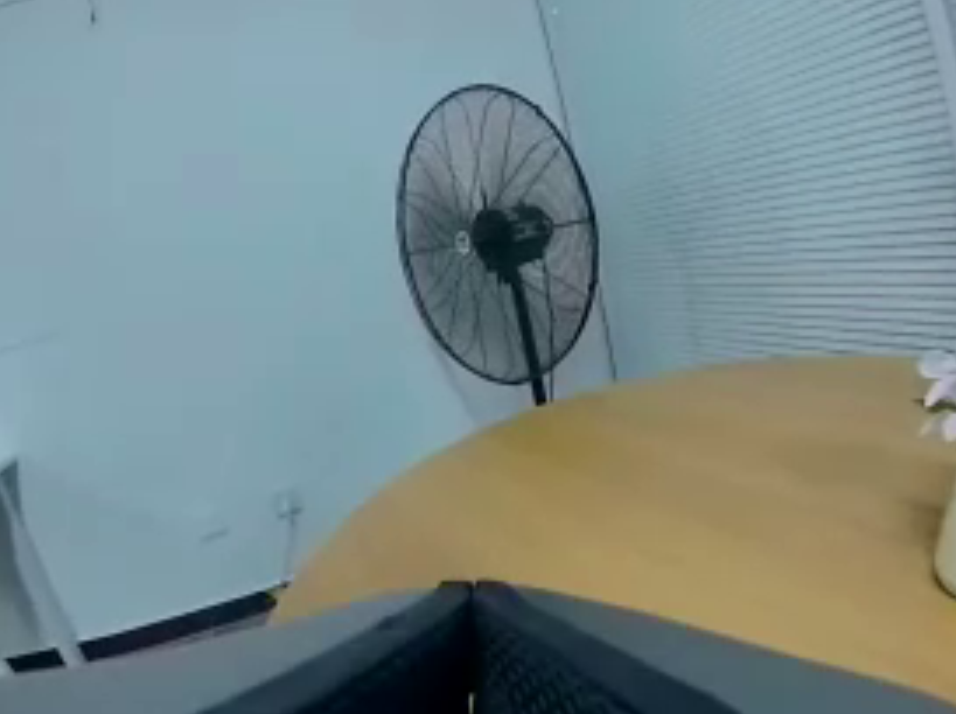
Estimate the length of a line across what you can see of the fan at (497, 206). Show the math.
Actual span ≈ 80.6 cm
Endpoints: (497, 89), (497, 379)
Apparent span = 379 − 89 = 290 px
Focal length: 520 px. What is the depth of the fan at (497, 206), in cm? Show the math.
Depth = focal length × actual span / apparent span = 520 × 80.6 / 290 = 144.5 cm
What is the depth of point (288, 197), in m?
1.58
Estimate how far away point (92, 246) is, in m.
1.41
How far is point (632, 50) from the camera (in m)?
1.25
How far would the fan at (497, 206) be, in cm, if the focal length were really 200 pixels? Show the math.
Depth = focal length × actual span / apparent span = 200 × 80.6 / 290 = 55.6 cm
